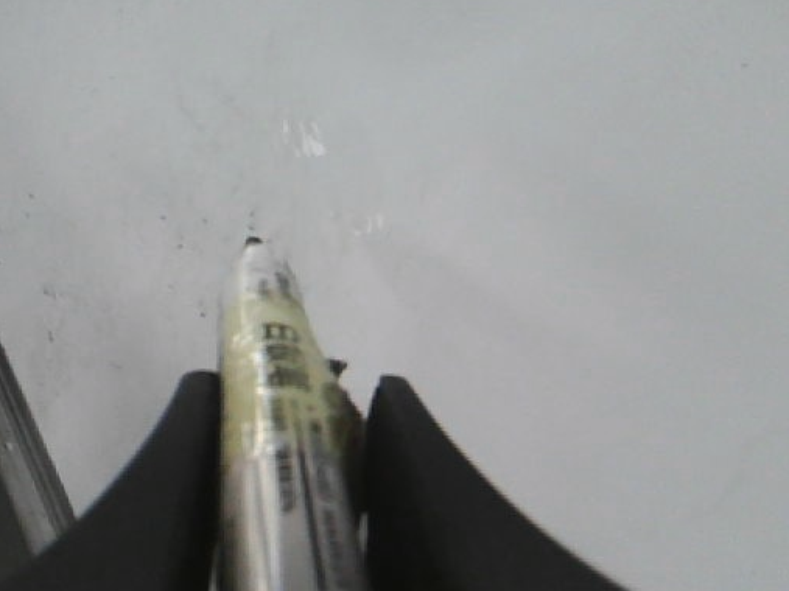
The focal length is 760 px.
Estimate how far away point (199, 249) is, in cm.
25.6
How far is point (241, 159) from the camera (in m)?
0.256
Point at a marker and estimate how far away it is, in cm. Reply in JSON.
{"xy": [290, 556], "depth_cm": 7.7}
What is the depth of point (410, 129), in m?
0.225
